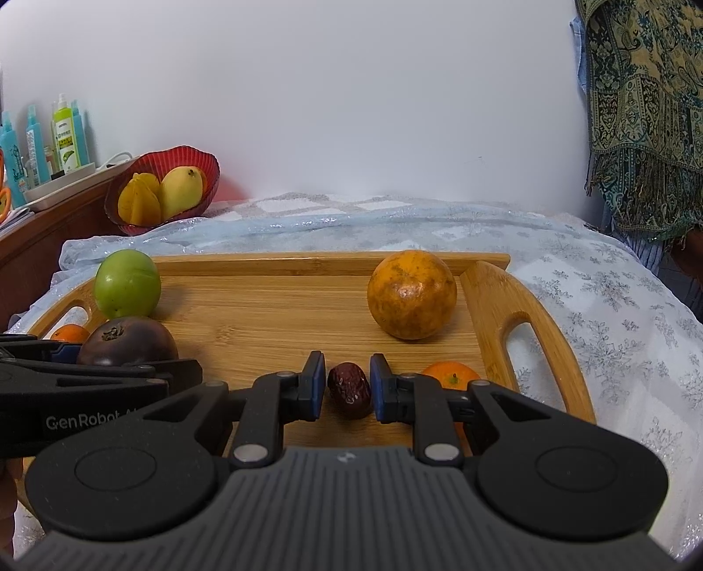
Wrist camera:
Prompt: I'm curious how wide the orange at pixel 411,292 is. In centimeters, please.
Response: My estimate is 5.1 centimeters.

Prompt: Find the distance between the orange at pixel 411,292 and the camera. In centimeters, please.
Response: About 17.3 centimeters.

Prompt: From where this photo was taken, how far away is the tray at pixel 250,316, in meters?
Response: About 0.229 meters from the camera.

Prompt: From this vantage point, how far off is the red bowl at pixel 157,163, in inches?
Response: Looks like 21.3 inches.

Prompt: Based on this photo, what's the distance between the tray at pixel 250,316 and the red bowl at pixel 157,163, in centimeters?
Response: It comes to 50.9 centimeters.

